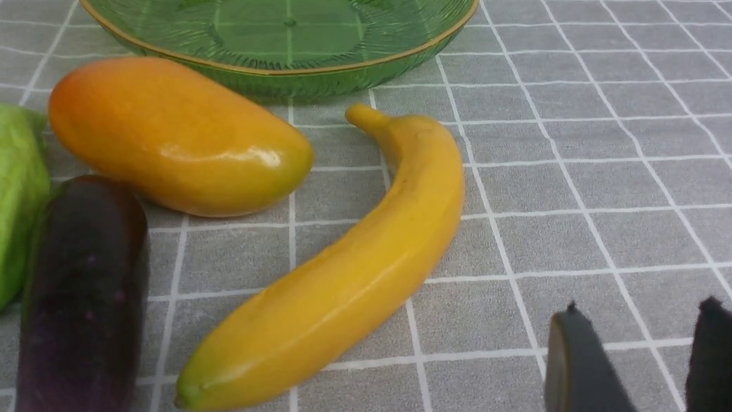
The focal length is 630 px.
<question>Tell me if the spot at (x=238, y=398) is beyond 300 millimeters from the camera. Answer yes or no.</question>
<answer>no</answer>
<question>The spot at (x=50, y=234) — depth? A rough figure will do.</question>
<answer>~234 millimeters</answer>
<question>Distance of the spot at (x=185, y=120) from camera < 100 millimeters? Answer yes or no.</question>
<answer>no</answer>
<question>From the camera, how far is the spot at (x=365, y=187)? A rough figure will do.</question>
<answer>~321 millimeters</answer>
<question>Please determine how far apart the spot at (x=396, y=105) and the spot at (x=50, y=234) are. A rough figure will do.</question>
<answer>~206 millimeters</answer>
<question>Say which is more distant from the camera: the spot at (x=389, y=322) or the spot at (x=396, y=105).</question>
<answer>the spot at (x=396, y=105)</answer>
